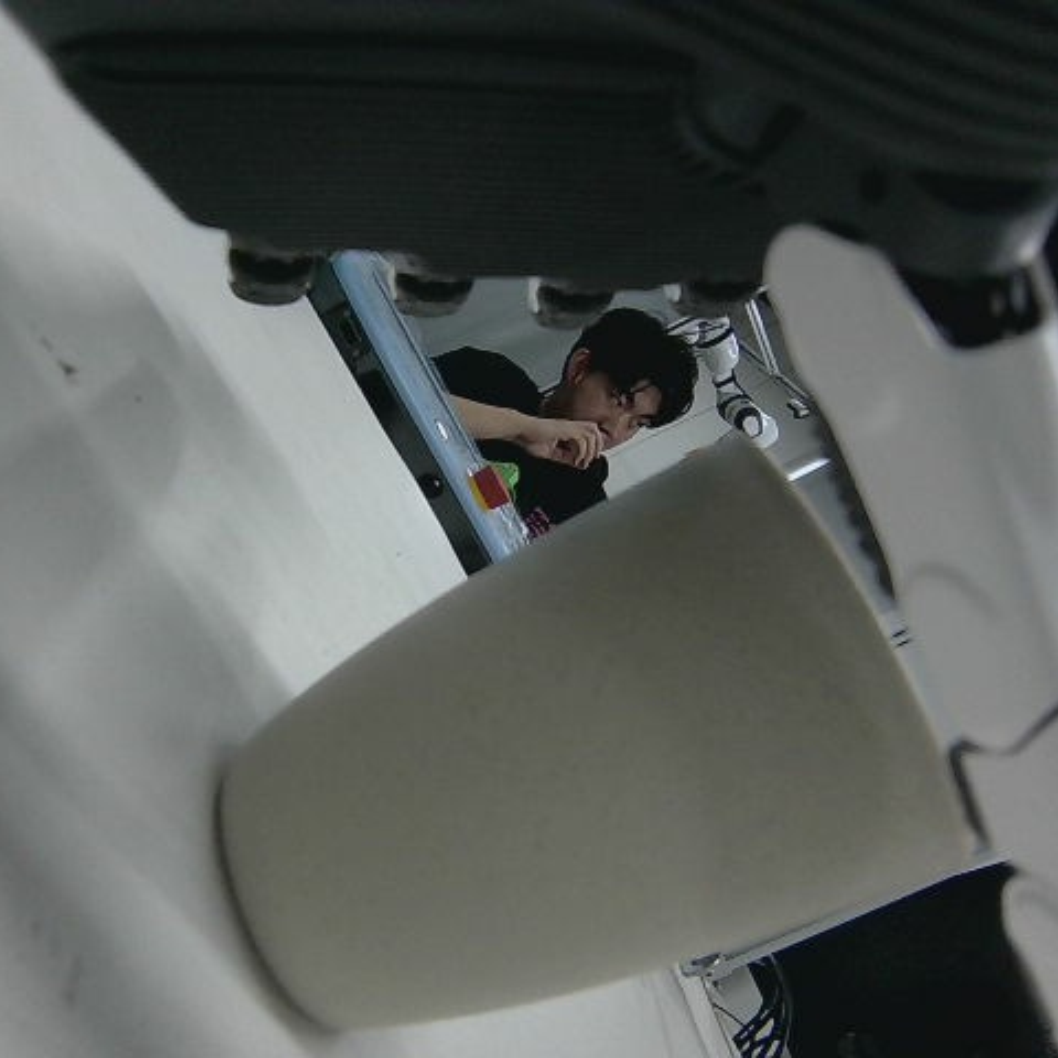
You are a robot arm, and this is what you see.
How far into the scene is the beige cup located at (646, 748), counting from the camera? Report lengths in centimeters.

12.7cm

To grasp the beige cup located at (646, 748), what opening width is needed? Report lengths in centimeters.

5.9cm

